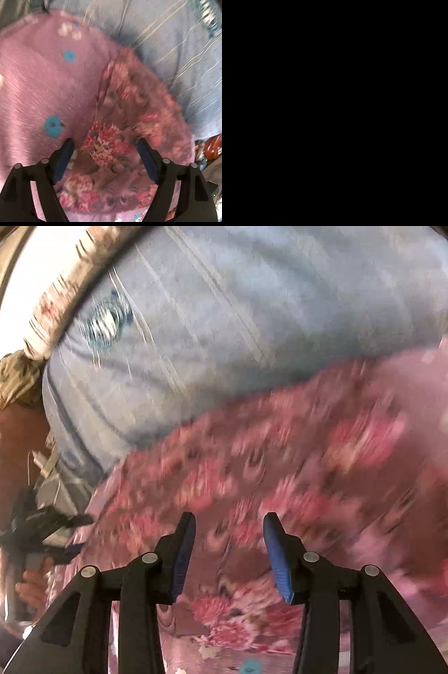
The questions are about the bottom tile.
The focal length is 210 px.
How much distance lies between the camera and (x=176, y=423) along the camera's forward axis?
37.5 centimetres

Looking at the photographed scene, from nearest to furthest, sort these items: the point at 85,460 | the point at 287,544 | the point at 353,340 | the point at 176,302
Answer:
the point at 287,544 → the point at 353,340 → the point at 176,302 → the point at 85,460

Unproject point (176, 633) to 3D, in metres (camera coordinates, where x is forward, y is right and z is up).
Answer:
(0.113, -0.037, -0.141)

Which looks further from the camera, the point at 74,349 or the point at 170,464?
the point at 74,349

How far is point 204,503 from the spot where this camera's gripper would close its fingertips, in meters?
0.076

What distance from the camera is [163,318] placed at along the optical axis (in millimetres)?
285

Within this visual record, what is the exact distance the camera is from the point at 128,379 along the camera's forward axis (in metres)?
0.364

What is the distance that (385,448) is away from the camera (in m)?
0.125

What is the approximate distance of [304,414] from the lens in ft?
0.694

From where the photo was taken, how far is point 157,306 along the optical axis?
0.277 metres

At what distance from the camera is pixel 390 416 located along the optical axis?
14.2 cm

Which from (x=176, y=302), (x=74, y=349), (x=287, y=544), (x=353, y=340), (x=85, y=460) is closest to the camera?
(x=287, y=544)

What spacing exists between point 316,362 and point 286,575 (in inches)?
10.45

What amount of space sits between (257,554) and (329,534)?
2.03 inches

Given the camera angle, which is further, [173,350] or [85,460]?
[85,460]

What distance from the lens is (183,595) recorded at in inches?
5.44

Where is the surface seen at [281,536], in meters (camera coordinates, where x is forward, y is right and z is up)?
(0.091, 0.027, -0.041)

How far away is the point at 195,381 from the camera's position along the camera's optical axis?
0.323m

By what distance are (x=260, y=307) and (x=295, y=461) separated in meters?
0.212

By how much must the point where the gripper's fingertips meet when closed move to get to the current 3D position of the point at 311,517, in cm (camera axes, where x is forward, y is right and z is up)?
(0.3, 5.9, -0.2)

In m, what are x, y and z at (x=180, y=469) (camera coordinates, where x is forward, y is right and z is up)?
(0.270, -0.058, -0.025)

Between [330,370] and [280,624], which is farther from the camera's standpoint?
[330,370]

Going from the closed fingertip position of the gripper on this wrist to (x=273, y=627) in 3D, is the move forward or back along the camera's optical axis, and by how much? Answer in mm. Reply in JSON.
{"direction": "back", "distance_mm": 38}

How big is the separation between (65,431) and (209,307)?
0.543 meters

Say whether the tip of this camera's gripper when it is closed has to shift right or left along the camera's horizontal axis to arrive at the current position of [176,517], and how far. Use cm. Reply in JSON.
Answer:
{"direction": "left", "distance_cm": 5.2}

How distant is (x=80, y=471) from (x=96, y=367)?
0.345m

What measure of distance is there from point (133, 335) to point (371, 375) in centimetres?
37.9
